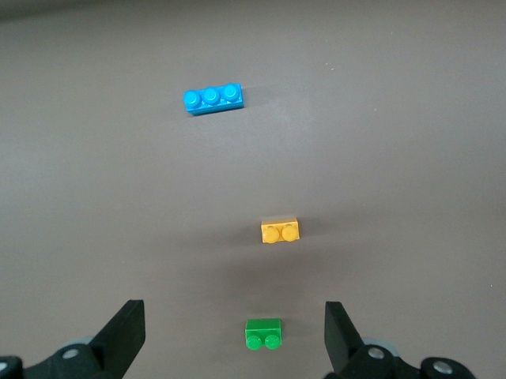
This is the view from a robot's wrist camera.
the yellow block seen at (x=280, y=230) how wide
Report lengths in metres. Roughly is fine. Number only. 0.04
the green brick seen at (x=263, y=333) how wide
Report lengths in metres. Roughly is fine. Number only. 0.06
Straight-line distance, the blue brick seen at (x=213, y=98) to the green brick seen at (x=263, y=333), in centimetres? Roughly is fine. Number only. 41
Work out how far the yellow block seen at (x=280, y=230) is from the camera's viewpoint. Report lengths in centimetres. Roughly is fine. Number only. 52
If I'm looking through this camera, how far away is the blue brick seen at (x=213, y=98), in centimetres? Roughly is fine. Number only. 49
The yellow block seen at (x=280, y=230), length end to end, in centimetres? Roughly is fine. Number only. 6
